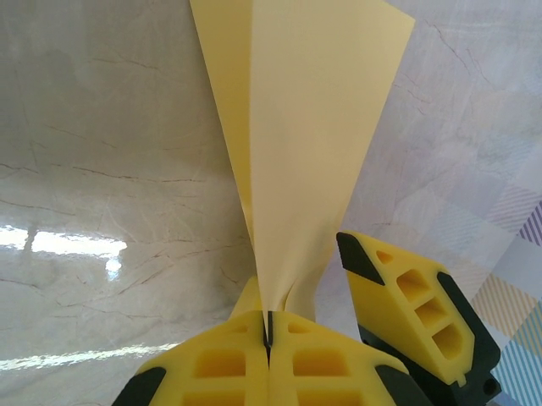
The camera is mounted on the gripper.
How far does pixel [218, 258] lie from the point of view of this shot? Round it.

I'd estimate 15 cm.

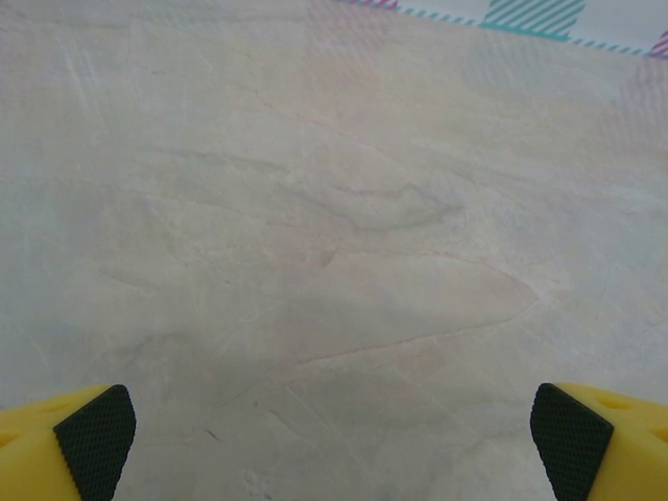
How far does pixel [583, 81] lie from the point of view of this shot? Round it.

I'd estimate 33 cm.

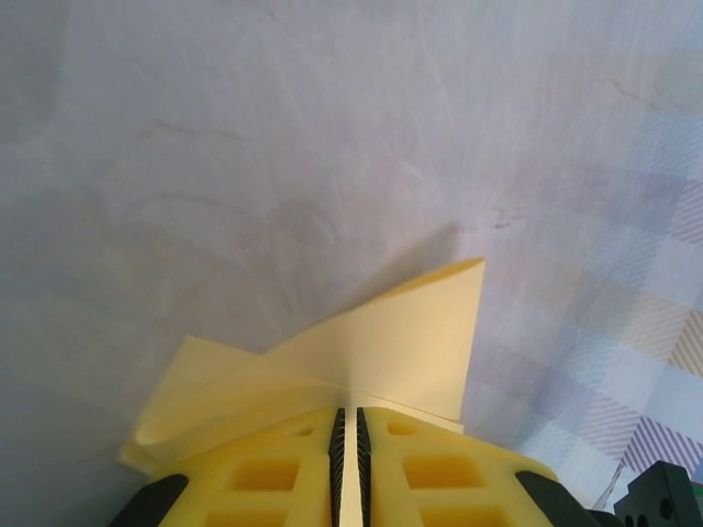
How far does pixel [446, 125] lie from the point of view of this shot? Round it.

I'd estimate 8 cm.

